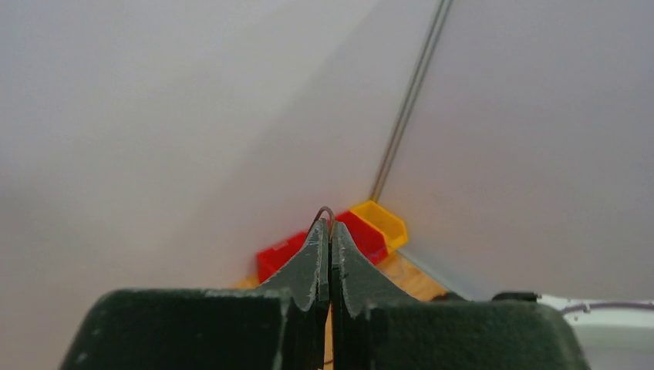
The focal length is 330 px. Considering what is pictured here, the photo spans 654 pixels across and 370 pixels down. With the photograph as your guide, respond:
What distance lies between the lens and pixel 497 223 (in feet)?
3.011

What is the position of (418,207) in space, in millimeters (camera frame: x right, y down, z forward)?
(273, 63, 1068)

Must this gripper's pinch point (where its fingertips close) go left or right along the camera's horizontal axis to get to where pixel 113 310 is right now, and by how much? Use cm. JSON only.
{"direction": "left", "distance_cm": 2.0}

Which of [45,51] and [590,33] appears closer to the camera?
[45,51]

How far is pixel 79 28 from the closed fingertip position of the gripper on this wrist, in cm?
39.3

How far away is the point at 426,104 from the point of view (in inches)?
37.82

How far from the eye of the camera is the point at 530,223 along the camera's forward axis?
0.863 metres

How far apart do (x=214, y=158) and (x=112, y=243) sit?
20.8 cm

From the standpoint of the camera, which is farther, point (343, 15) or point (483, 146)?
point (483, 146)

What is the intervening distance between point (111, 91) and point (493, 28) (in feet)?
2.679

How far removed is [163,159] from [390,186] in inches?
29.77

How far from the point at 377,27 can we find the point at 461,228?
61.0 centimetres

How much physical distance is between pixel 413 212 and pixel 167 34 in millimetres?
855

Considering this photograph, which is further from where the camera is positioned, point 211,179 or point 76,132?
point 211,179

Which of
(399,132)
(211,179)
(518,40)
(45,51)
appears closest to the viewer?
(45,51)

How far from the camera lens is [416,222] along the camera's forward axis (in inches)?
42.65

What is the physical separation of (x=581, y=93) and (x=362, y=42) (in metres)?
0.497

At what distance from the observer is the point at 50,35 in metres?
0.343

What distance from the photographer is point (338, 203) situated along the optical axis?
3.330 feet

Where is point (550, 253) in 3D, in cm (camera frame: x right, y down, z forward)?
(55.9, 16.7, 85.0)

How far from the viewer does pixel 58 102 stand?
1.234ft

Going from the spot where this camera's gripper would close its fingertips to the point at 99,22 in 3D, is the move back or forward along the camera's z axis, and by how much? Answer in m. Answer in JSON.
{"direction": "forward", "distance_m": 0.218}

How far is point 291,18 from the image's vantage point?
0.552 metres

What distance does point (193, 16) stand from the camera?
1.433 feet

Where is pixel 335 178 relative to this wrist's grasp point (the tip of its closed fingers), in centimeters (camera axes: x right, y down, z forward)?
(0.9, -4.4, 77.9)

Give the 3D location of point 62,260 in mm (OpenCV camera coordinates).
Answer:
(-387, 103, 471)

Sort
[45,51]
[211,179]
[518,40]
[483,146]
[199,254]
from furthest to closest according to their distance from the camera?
[483,146] > [518,40] > [199,254] > [211,179] > [45,51]
